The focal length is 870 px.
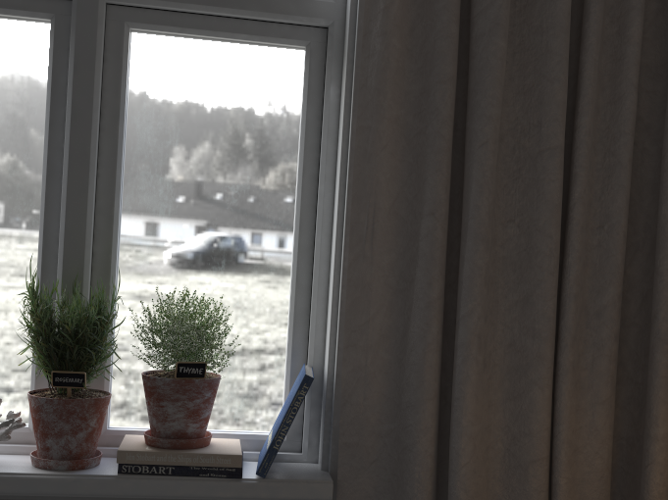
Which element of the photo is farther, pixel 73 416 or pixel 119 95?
pixel 119 95

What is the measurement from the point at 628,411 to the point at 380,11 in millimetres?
951

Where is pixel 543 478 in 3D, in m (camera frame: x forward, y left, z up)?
(1.66, -0.41, -0.45)

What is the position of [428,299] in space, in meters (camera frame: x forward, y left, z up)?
(1.66, -0.18, -0.10)

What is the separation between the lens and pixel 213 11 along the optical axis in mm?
1844

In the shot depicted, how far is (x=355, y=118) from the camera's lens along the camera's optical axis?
1.78 meters

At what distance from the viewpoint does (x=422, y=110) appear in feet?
5.58

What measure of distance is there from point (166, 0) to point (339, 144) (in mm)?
458

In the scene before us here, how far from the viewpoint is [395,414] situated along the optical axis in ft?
5.55

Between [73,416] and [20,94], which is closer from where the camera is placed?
[73,416]

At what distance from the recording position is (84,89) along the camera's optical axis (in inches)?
71.2

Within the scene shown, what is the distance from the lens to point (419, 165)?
1697mm

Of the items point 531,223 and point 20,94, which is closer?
point 531,223

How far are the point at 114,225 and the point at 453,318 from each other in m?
0.73

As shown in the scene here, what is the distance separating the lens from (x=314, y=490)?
1.68 metres

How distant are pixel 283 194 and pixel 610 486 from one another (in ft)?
3.00

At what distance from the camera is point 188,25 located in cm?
186

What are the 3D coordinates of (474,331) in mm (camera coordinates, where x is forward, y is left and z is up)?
(1633, -266, -155)

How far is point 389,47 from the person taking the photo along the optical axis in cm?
169

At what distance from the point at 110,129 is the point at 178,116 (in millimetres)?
142

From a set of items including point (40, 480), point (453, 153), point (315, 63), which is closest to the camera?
point (40, 480)

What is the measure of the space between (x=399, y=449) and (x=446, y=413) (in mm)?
126

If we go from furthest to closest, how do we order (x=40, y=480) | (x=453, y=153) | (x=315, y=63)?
(x=315, y=63) > (x=453, y=153) > (x=40, y=480)
